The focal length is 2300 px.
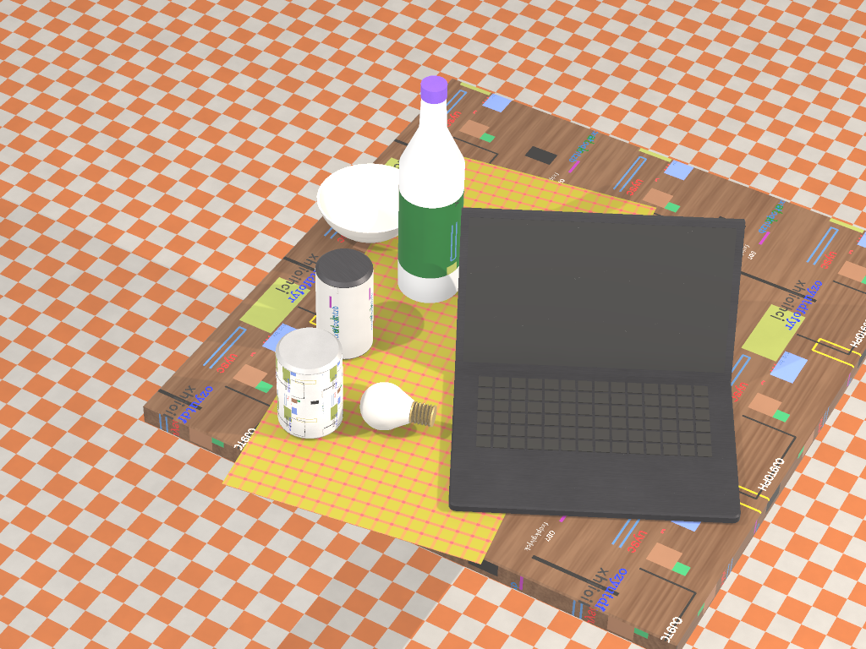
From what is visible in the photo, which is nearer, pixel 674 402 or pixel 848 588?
pixel 674 402

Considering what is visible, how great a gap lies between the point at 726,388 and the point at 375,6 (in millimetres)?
1778

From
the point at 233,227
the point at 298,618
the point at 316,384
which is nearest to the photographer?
the point at 316,384

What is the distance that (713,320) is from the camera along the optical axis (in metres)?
2.627

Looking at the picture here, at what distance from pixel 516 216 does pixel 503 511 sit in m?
0.335

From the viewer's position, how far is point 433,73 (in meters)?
4.095

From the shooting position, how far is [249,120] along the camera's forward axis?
3.988 meters

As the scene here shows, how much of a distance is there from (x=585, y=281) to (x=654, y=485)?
0.249 meters

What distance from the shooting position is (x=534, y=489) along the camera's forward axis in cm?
252.6

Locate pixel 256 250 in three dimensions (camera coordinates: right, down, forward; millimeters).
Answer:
(-287, -120, 3745)

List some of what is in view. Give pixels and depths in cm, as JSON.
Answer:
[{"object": "bowl", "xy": [362, 202], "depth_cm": 287.7}, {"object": "laptop", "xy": [596, 365], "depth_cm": 265.2}]

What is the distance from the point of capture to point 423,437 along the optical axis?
2596mm

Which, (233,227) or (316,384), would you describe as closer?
(316,384)

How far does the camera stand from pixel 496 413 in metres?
2.607

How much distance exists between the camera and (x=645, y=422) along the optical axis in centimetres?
260.1

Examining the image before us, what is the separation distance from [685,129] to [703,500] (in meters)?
1.573

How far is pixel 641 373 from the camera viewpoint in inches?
104.53

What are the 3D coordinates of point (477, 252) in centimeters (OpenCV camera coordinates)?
(5.0, -8.2, 260.4)
